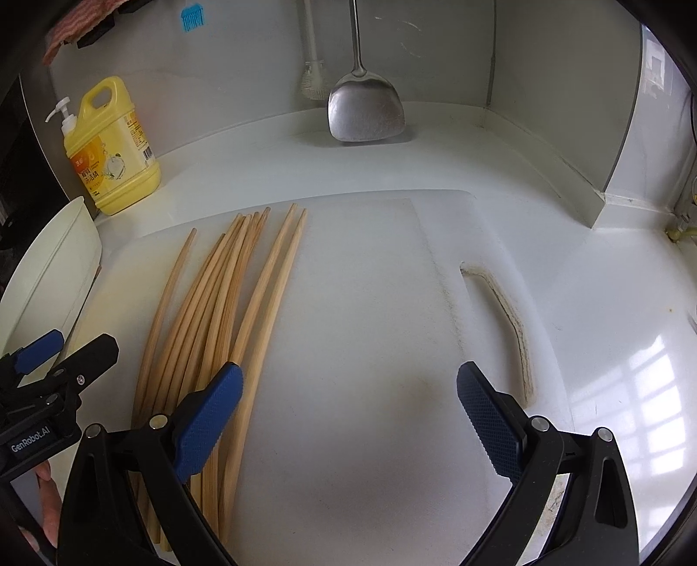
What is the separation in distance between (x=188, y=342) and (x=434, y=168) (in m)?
0.279

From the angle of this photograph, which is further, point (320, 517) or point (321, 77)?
point (321, 77)

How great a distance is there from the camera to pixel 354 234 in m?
0.185

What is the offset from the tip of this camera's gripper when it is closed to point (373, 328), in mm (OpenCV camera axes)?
(11, -20, 13)

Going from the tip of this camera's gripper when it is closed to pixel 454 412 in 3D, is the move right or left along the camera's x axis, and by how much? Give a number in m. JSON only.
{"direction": "right", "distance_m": 0.048}

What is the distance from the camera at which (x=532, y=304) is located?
0.143 metres

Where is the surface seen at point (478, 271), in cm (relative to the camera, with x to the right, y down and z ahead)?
(8.3, -1.7, 16.1)

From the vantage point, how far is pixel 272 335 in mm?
143

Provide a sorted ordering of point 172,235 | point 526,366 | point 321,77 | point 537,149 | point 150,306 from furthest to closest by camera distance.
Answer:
point 321,77 → point 537,149 → point 172,235 → point 150,306 → point 526,366

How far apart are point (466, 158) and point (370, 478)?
1.093 feet

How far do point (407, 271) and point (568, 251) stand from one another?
0.537ft

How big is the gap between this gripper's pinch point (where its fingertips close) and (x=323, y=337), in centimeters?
2.5

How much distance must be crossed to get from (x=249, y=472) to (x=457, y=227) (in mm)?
204

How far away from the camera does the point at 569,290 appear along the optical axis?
0.157m

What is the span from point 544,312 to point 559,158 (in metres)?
0.228

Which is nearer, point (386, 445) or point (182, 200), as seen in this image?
point (386, 445)

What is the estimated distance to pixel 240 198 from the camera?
25.2 cm

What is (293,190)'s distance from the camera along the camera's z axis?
0.248 m

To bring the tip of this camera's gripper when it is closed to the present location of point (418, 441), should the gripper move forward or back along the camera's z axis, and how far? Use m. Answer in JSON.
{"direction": "back", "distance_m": 0.022}

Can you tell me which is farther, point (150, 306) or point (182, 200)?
point (182, 200)

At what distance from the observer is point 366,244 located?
0.178 meters

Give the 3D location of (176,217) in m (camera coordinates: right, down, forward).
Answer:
(-0.202, -0.093, 0.253)

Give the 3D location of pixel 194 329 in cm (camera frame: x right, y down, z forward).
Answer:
(-9.4, 2.0, 14.2)

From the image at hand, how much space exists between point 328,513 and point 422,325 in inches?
4.20

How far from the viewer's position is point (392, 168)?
26.0cm

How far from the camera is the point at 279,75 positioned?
27.5 centimetres

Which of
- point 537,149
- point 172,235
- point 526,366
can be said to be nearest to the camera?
point 526,366
